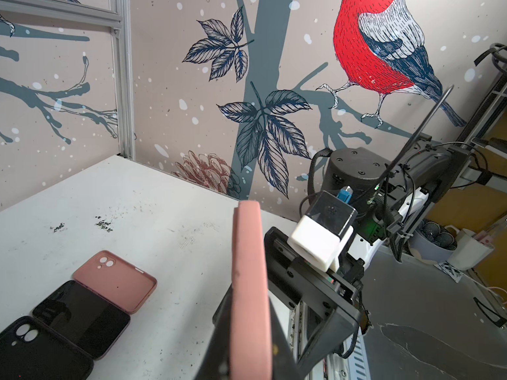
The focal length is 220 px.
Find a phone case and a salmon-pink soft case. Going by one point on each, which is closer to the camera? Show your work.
Phone case: pixel (88, 320), depth: about 37.9 cm
Salmon-pink soft case: pixel (108, 275), depth: about 45.4 cm
Comparison: 37.9 < 45.4
Closer: phone case
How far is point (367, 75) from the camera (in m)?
0.560
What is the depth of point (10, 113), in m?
0.506
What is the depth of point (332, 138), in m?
0.651
